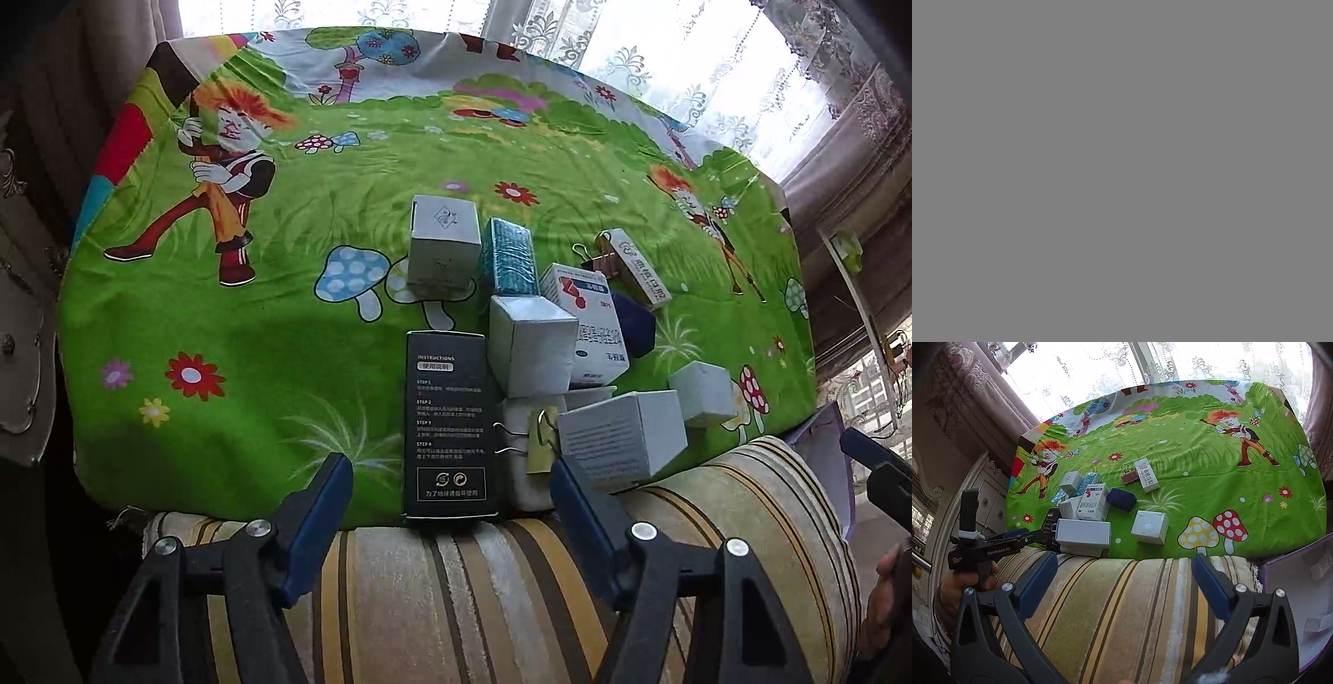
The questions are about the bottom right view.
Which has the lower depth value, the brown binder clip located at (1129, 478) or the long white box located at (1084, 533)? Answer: long white box
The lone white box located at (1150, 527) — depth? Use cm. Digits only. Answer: 22.6
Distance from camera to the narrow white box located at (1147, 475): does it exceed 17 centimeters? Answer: Yep
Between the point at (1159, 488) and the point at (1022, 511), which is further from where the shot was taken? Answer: point at (1022, 511)
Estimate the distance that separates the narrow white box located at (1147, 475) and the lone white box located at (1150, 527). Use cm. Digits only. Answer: 12.0
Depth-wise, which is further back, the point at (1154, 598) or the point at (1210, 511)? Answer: point at (1210, 511)
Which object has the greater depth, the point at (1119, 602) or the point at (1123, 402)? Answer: point at (1123, 402)
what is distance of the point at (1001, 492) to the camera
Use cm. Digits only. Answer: 66.7
